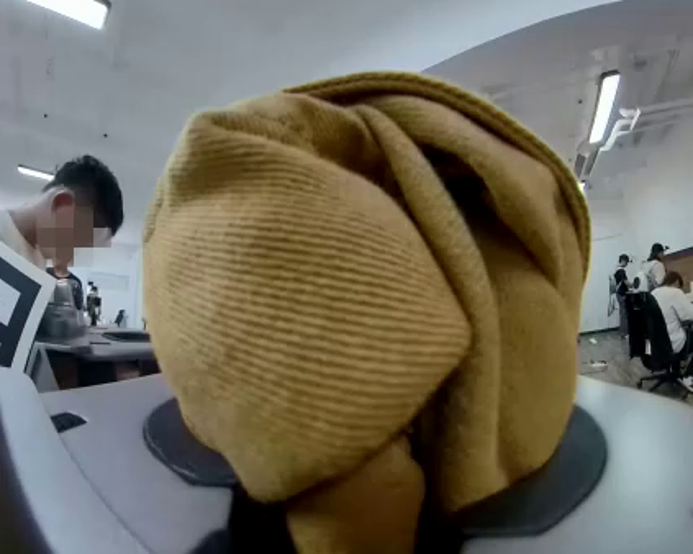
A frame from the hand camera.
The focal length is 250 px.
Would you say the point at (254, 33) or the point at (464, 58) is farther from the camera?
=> the point at (254, 33)
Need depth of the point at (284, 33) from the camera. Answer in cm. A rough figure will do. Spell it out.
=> one hundred fifty centimetres
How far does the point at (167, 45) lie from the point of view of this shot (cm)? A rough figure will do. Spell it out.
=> one hundred forty-four centimetres
